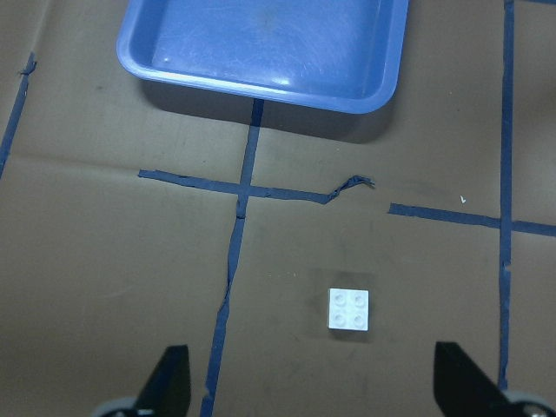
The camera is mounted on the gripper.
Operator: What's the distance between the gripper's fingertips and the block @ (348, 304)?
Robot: 0.177 m
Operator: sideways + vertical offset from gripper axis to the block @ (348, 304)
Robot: right by 0.044 m; down by 0.039 m
